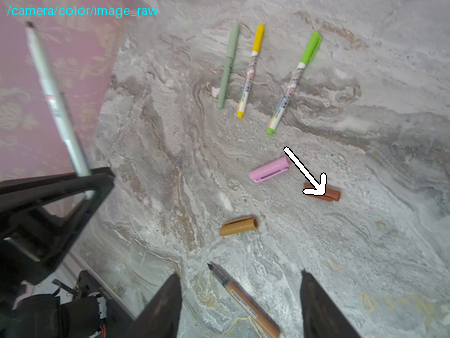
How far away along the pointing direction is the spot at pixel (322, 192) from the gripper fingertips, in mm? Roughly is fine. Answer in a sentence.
In the gripper's forward direction, the gap from the tips to the spot at pixel (322, 192) measures 145 millimetres.

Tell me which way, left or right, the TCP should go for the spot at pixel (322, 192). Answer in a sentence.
Relative to my fingers, the spot at pixel (322, 192) is on my right.

